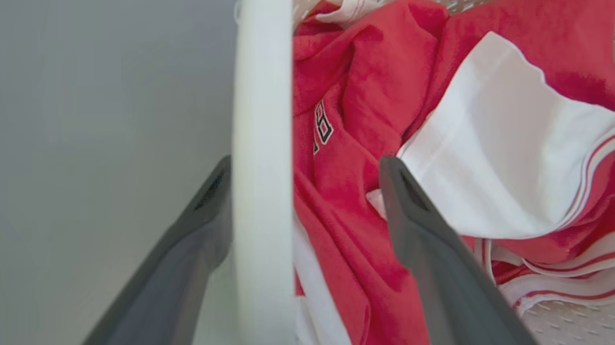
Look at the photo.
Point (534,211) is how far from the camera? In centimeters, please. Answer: 13.7 cm
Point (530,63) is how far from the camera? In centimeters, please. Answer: 12.8 cm
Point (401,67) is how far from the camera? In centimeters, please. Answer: 13.3 cm
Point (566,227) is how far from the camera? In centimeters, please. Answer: 15.1 cm
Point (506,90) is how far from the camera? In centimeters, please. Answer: 13.3 cm
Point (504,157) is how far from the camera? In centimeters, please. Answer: 13.8 cm
